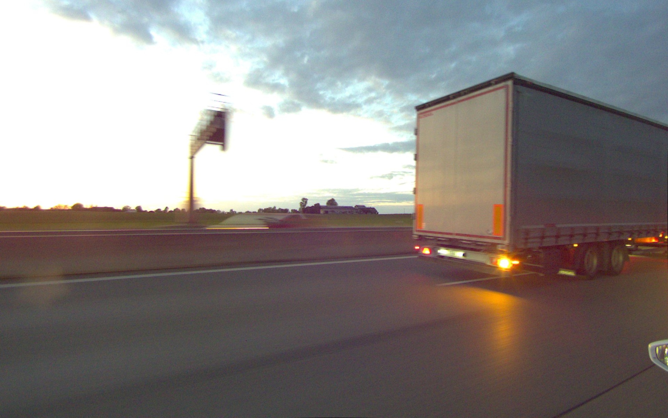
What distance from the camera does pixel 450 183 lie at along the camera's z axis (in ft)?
18.4

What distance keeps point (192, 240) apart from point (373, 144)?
5108 millimetres

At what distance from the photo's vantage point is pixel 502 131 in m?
6.15

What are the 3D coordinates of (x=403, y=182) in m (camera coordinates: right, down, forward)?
(1.28, -0.53, 6.53)

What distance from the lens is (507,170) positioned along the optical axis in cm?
620

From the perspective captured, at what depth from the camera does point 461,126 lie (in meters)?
5.71

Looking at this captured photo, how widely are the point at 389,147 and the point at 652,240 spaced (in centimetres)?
990

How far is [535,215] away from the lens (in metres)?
6.72

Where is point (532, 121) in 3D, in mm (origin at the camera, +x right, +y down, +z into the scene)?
(3766, -1673, 6592)

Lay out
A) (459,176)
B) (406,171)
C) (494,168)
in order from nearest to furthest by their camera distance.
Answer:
(459,176)
(494,168)
(406,171)

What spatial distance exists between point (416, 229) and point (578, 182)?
4.22 meters

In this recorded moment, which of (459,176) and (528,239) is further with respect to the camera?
(528,239)

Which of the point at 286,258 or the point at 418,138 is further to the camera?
the point at 286,258

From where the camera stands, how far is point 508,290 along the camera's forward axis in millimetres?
6640

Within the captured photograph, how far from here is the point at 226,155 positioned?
21815mm

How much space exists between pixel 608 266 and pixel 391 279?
7079mm

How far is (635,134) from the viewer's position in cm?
900

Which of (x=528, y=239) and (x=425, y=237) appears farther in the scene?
(x=528, y=239)

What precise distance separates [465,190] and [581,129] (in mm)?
4006

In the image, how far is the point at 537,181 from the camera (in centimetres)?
672

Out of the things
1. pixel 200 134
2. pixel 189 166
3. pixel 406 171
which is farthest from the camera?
pixel 189 166

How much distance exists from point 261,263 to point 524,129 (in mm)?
6925

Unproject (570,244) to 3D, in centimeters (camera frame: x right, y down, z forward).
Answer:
(519, 69, 760)
